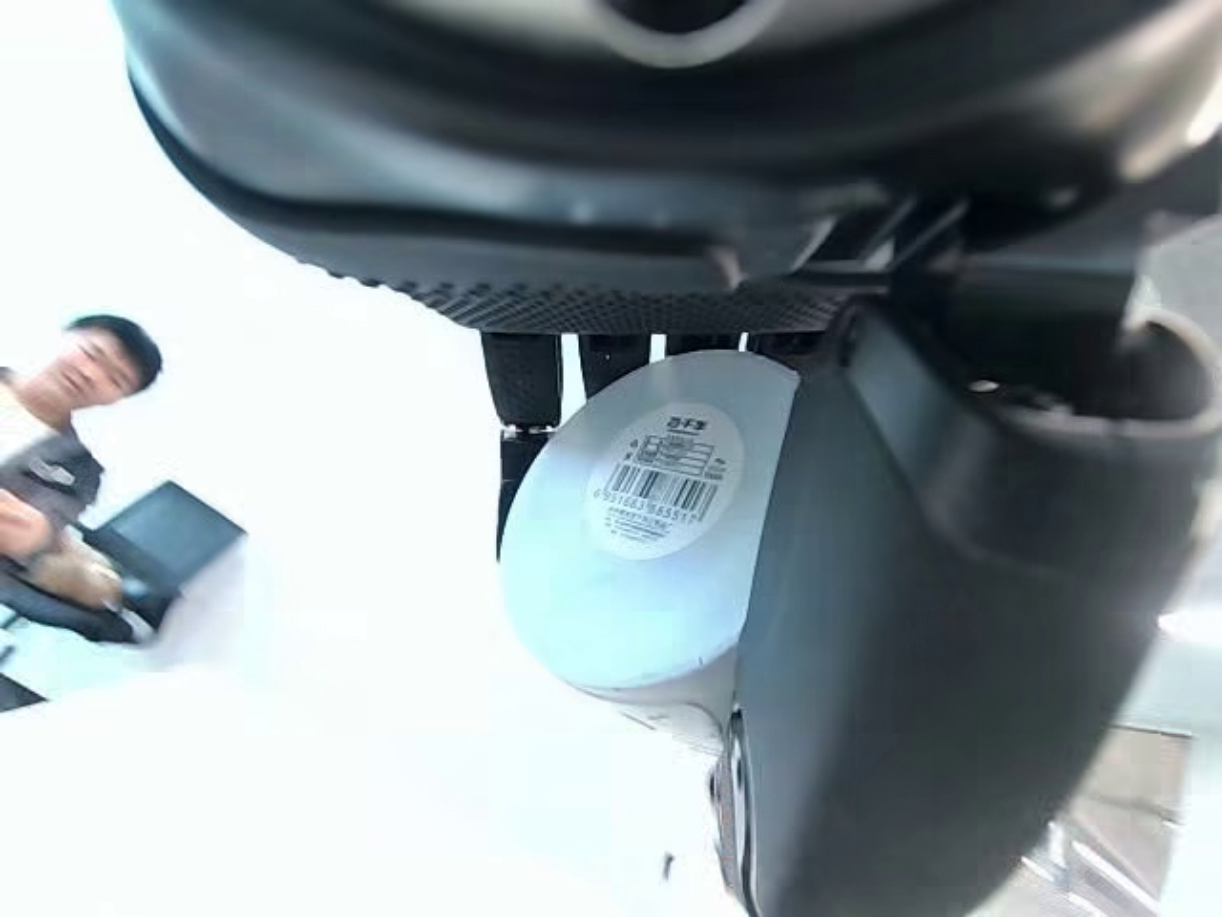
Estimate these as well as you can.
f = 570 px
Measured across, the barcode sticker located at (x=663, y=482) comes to 3.3 cm.
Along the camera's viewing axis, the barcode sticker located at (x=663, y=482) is 10.4 cm out.
